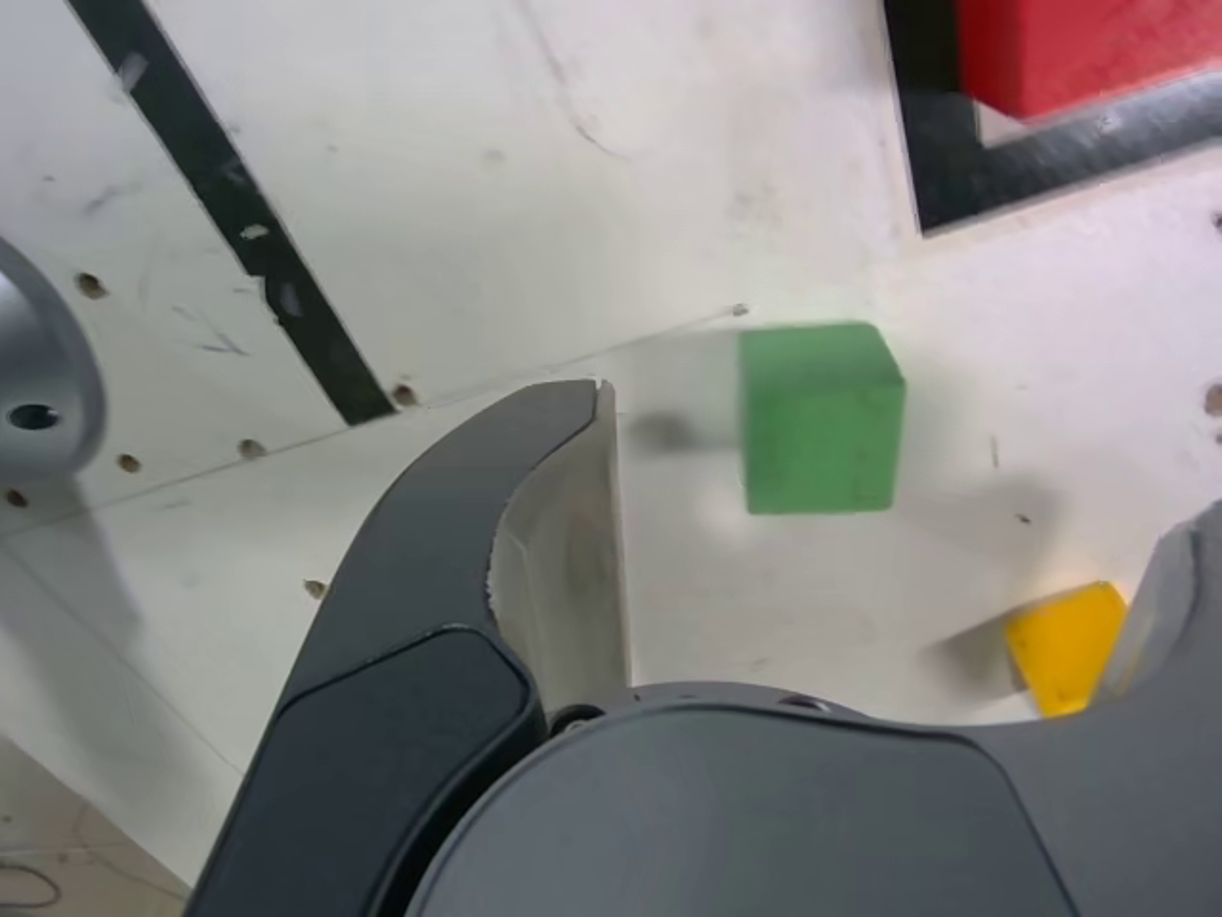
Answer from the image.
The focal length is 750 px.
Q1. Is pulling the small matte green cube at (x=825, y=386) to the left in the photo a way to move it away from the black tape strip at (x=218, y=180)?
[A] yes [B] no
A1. [B] no

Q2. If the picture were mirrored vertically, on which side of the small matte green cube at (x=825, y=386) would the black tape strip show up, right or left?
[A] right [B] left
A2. [B] left

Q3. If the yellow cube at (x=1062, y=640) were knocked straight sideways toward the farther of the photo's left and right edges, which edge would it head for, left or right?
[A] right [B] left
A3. [B] left

